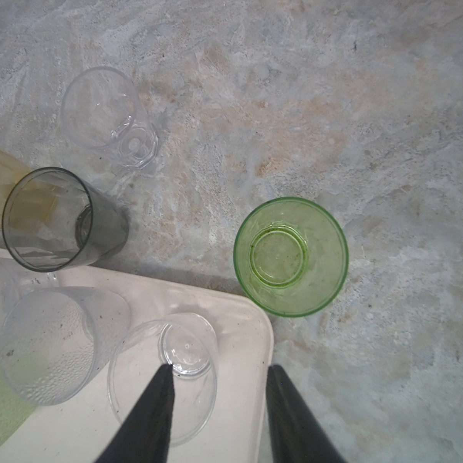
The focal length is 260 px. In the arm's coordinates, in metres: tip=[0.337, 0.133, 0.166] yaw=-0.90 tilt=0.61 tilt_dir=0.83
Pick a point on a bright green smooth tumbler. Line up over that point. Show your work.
Bright green smooth tumbler: pixel (290, 256)
Going straight down, the gripper lands at: (236, 311)
Error right in the picture ≈ 0.051 m
Error up in the picture ≈ 0.049 m
Picture right, in the arm's axes = (cos(yaw), sin(yaw)) = (cos(-0.90), sin(-0.90)) = (0.622, -0.783)
Picture up, in the arm's axes = (-sin(yaw), cos(yaw)) = (0.783, 0.622)
Move = error right × picture right + error up × picture up = 0.051 × (0.622, -0.783) + 0.049 × (0.783, 0.622) = (0.070, -0.009) m
Goal = tip + move = (0.337, 0.133) + (0.070, -0.009) = (0.407, 0.124) m
Length of the move = √(0.070² + (-0.009)²) = 0.071 m
Lined up before moving (within 0.02 m)? 0.071 ≥ 0.02, so no
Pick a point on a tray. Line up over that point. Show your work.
Tray: pixel (66, 431)
Going straight down, the gripper lands at: (236, 311)
Error right in the picture ≈ -0.166 m
Error up in the picture ≈ -0.108 m
Picture right, in the arm's axes = (cos(yaw), sin(yaw)) = (cos(-0.90), sin(-0.90)) = (0.622, -0.783)
Picture up, in the arm's axes = (-sin(yaw), cos(yaw)) = (0.783, 0.622)
Move = error right × picture right + error up × picture up = -0.166 × (0.622, -0.783) + (-0.108) × (0.783, 0.622) = (-0.188, 0.063) m
Goal = tip + move = (0.337, 0.133) + (-0.188, 0.063) = (0.149, 0.196) m
Length of the move = √((-0.188)² + 0.063²) = 0.198 m
Lined up before moving (within 0.02 m)? 0.198 ≥ 0.02, so no
